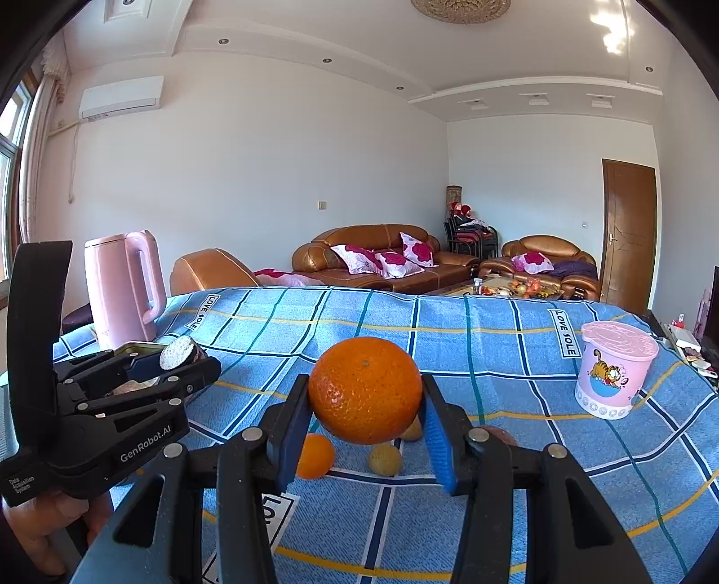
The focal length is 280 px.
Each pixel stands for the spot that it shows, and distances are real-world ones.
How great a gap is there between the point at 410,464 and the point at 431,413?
128 mm

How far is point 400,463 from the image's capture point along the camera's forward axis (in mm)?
180

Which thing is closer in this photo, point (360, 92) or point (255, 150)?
point (255, 150)

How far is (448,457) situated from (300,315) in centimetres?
38.5

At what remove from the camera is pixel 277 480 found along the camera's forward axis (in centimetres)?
6.2

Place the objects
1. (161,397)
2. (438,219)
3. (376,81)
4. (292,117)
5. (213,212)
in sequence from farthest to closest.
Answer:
(438,219)
(376,81)
(292,117)
(213,212)
(161,397)

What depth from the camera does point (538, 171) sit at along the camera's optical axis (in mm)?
3033

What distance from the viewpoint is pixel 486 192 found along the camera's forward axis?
3711 millimetres

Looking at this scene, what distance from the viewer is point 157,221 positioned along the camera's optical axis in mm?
1712

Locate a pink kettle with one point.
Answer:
(124, 292)

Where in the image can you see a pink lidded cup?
(616, 369)

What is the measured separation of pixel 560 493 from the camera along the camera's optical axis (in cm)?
4.6

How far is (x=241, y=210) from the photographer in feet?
7.208

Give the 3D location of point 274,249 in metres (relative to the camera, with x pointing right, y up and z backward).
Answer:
(-0.839, 0.572, -2.506)

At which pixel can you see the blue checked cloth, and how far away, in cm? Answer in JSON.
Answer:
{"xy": [494, 351], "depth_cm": 33.4}

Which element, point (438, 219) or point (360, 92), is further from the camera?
point (438, 219)

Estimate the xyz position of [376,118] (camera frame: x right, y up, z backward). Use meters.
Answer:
(0.182, 2.455, -2.932)

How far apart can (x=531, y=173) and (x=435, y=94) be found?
5.872 ft

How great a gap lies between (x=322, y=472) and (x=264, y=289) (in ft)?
1.266

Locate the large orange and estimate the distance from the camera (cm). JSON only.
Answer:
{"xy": [365, 390], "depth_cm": 9.7}

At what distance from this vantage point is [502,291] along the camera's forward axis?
1.732 meters
